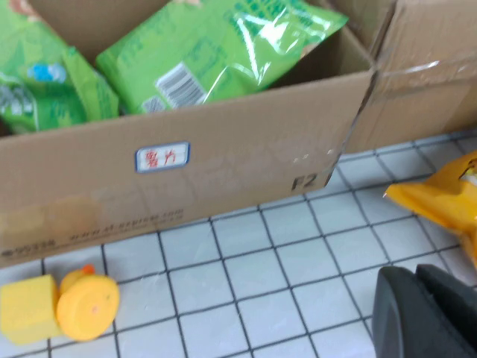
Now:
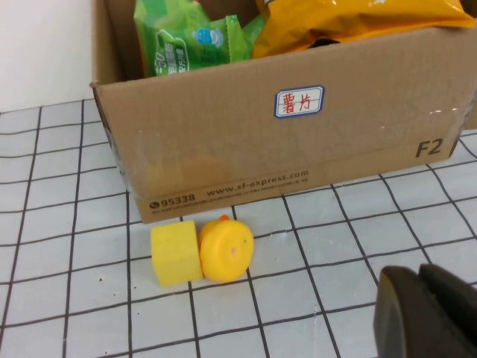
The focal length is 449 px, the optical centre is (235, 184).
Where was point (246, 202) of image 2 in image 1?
[117, 240]
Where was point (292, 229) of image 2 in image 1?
[165, 270]
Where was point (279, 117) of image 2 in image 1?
[141, 172]
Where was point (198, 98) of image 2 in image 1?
[41, 160]
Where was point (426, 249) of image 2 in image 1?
[294, 290]
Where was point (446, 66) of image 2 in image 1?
[315, 118]
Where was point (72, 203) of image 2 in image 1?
out of view
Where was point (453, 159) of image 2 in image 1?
[328, 189]
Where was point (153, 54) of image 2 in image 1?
out of view
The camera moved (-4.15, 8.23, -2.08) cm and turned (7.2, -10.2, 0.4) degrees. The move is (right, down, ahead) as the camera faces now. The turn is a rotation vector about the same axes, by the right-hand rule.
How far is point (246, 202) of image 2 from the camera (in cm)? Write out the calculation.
Same point in image 1: (117, 240)
Lens distortion: small
Without the rotation = (117, 240) rotated by (-7.2, 10.2, -0.4) degrees = (198, 297)
Parallax in y = 297 − 202 = 95 px
Pixels from centre = 297 − 184 = 113 px
Depth = (focal length × move down − pixels from centre × move ahead) / parallax = (449 × 8.23 − 113 × (-2.08)) / 95 = (3695.27 − (-235.04)) / 95 = 3930.31 / 95 = 41.4 cm
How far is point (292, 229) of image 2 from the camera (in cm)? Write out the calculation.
Same point in image 1: (165, 270)
Lens distortion: small
Without the rotation = (165, 270) rotated by (-7.2, 10.2, -0.4) degrees = (245, 329)
Parallax in y = 329 − 229 = 100 px
Pixels from centre = 329 − 184 = 145 px
Depth = (focal length × move down − pixels from centre × move ahead) / parallax = (449 × 8.23 − 145 × (-2.08)) / 100 = (3695.27 − (-301.6)) / 100 = 3996.87 / 100 = 40.0 cm
